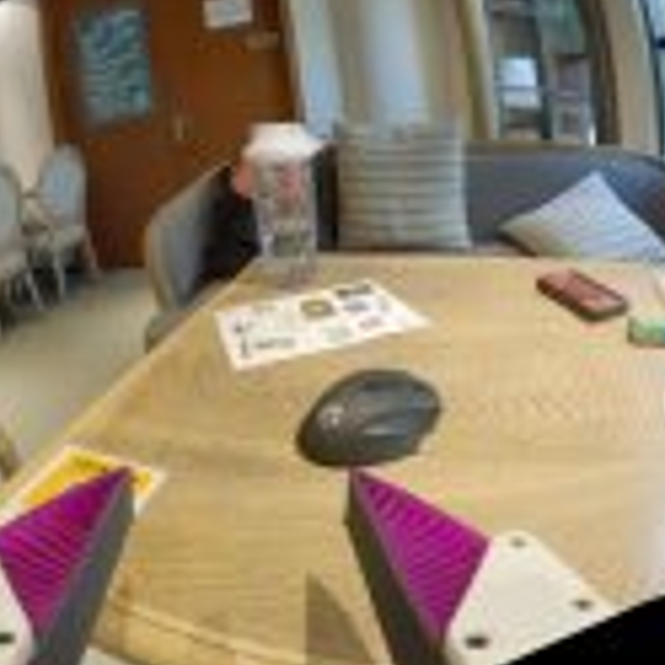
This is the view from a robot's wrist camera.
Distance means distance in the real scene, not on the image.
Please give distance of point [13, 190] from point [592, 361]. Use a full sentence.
The direct distance between point [13, 190] and point [592, 361] works out to 3.01 m.
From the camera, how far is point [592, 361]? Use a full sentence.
Point [592, 361] sits 0.42 m from the camera.
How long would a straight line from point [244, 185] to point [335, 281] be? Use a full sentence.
Measured point to point, point [244, 185] and point [335, 281] are 0.85 m apart.
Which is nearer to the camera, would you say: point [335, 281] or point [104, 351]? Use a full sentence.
In the depth comparison of point [335, 281] and point [104, 351], the closer one is point [335, 281].
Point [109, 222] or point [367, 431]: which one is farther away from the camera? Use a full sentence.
Of point [109, 222] and point [367, 431], the camera is farther from point [109, 222].
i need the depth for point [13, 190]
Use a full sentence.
Point [13, 190] has a depth from the camera of 2.29 m.
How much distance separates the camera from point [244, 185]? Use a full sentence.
In this image, the depth of point [244, 185] is roughly 1.39 m.
